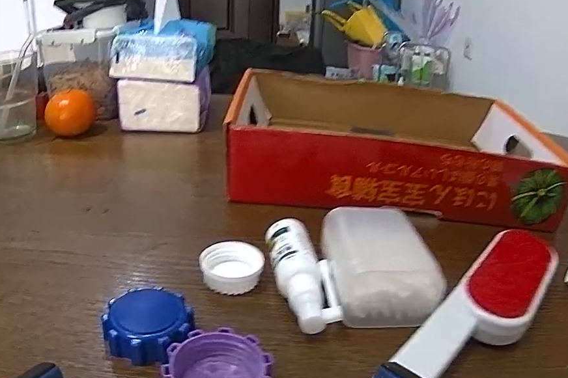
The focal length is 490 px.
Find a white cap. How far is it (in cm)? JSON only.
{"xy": [233, 267], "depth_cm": 32.0}
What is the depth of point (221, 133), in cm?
57.2
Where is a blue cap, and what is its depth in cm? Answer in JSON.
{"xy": [147, 317], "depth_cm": 27.0}
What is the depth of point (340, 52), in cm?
287.3
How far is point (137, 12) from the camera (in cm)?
60.0
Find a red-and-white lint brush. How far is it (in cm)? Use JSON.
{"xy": [471, 308], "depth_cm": 26.7}
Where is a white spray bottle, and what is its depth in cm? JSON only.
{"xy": [299, 273], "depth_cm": 29.5}
